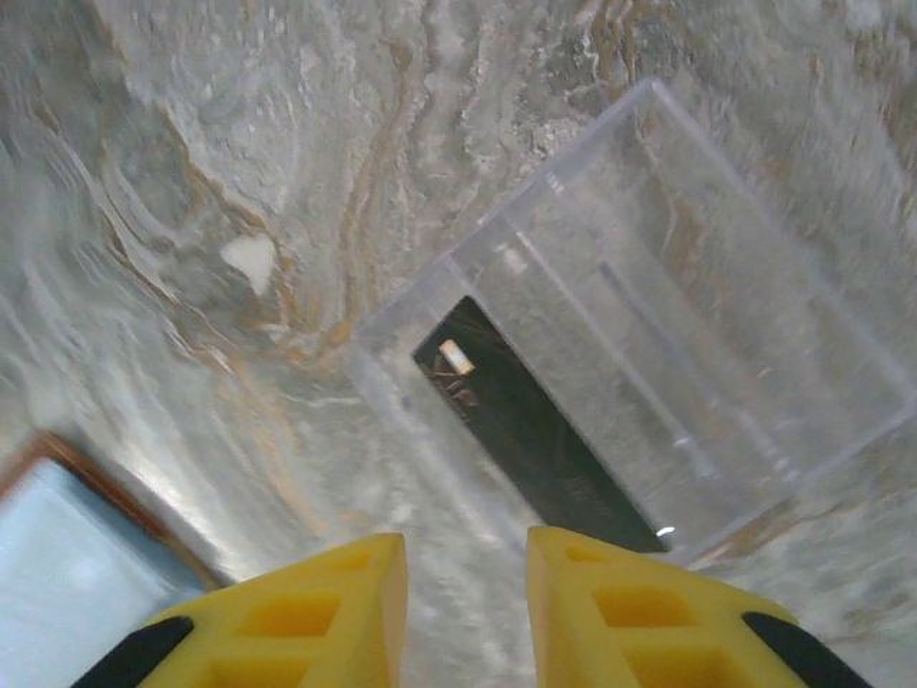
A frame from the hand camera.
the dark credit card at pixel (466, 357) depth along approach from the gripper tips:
0.074 metres
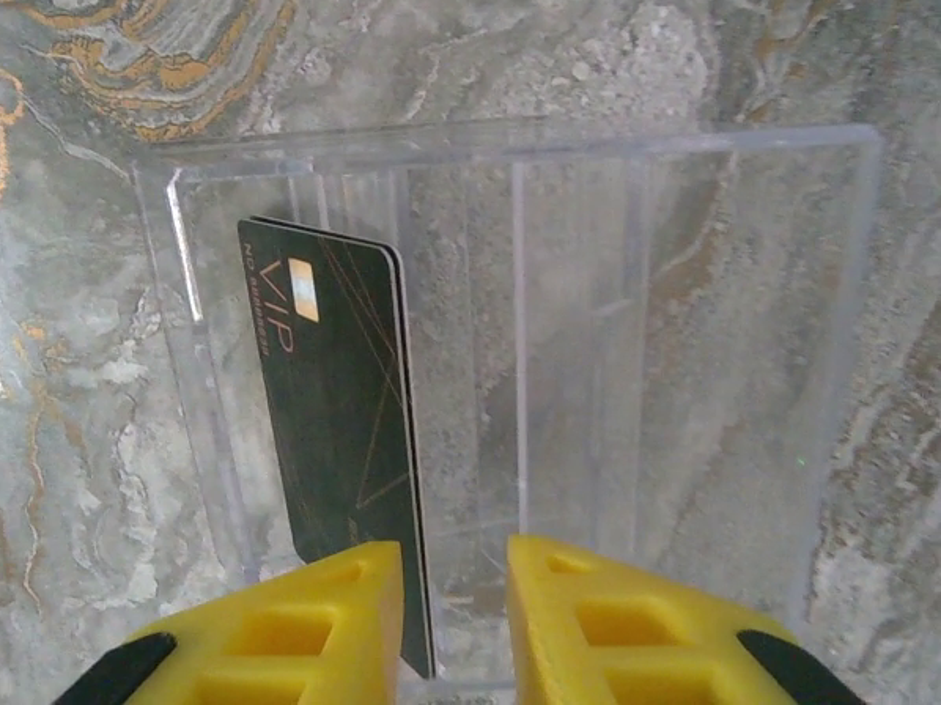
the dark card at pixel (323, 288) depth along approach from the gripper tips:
0.030 metres
